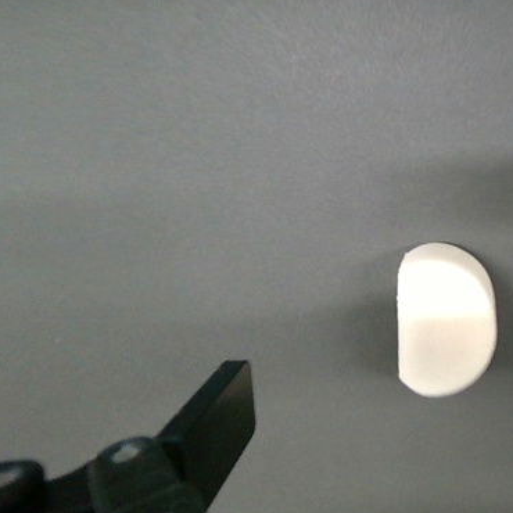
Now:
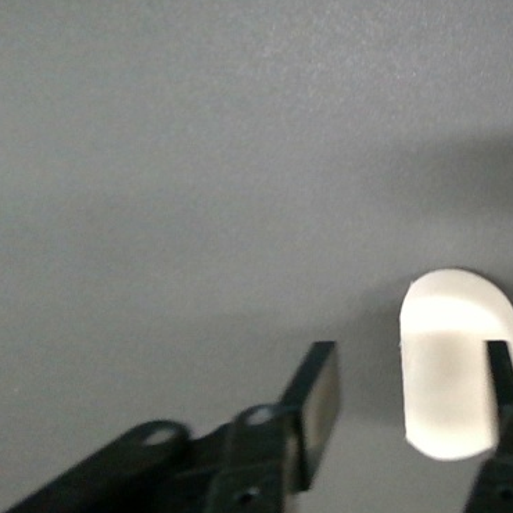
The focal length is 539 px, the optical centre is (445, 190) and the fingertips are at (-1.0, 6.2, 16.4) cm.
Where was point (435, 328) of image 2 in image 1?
[429, 290]
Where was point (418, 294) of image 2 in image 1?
[412, 259]
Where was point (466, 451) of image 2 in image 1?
[455, 387]
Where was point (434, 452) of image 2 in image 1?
[426, 391]
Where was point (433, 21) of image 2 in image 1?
[432, 39]
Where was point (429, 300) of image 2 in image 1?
[423, 263]
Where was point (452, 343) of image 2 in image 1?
[440, 299]
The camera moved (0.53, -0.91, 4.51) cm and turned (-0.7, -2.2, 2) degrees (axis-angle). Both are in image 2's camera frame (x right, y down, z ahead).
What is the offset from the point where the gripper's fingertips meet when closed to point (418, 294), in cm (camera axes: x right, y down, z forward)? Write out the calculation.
Same point in image 1: (412, 259)
Lens distortion: small
Corrected for the turn = (412, 259) rotated by (0.7, 2.2, -2) degrees = (435, 253)
Disparity in y = 253 − 294 = -41 px
Pixels from centre = 253 − 190 = 63 px
Depth = (focal length × move down − pixels from centre × move ahead) / disparity = (539 × (-0.91) − 63 × 4.51) / (-41) = (-490.49 − 284.13) / (-41) = -774.62 / (-41) = 18.9 cm
Right of the camera = (x − centre x) × depth / focal length = (418 − 445) × 18.9 / 539 = -0.9 cm
Down from the camera = (y − centre y) × depth / focal length = (294 − 190) × 18.9 / 539 = 3.6 cm
Offset = (right, down, depth) − fingertips = (-0.9, 3.6, 18.9) − (-1.0, 6.2, 16.4) = (0.1, -2.6, 2.5) cm
Between the fingers? no
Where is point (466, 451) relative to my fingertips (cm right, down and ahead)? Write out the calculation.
Same point in image 1: (455, 387)
Lens distortion: small
Corrected for the turn = (455, 387) rotated by (0.7, 2.2, -2) degrees = (482, 379)
Disparity in y = 379 − 451 = -72 px
Pixels from centre = 379 − 190 = 189 px
Depth = (focal length × move down − pixels from centre × move ahead) / disparity = (539 × (-0.91) − 189 × 4.51) / (-72) = (-490.49 − 852.39) / (-72) = -1342.88 / (-72) = 18.7 cm
Right of the camera = (x − centre x) × depth / focal length = (466 − 445) × 18.7 / 539 = 0.7 cm
Down from the camera = (y − centre y) × depth / focal length = (451 − 190) × 18.7 / 539 = 9.1 cm
Offset = (right, down, depth) − fingertips = (0.7, 9.1, 18.7) − (-1.0, 6.2, 16.4) = (1.7, 2.9, 2.3) cm
Between the fingers? no
